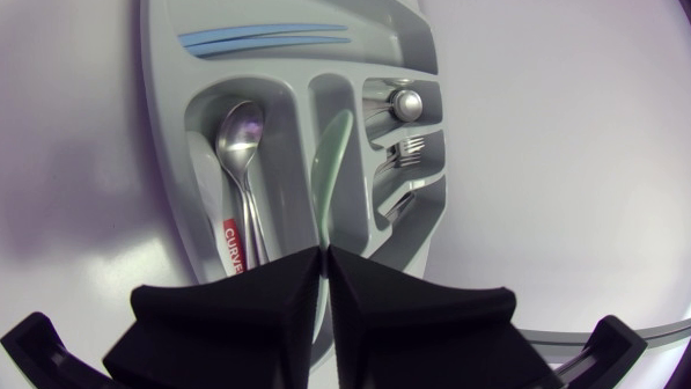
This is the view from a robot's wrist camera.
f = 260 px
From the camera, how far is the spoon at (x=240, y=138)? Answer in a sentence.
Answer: The spoon at (x=240, y=138) is at a depth of 123 mm.
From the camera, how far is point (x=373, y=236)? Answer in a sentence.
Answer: Point (x=373, y=236) is at a depth of 195 mm.
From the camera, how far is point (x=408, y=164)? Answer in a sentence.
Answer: Point (x=408, y=164) is at a depth of 354 mm.
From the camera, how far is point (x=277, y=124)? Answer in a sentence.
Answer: Point (x=277, y=124) is at a depth of 132 mm.
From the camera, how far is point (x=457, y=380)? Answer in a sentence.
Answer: Point (x=457, y=380) is at a depth of 29 mm.
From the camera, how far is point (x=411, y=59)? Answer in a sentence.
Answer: Point (x=411, y=59) is at a depth of 332 mm.
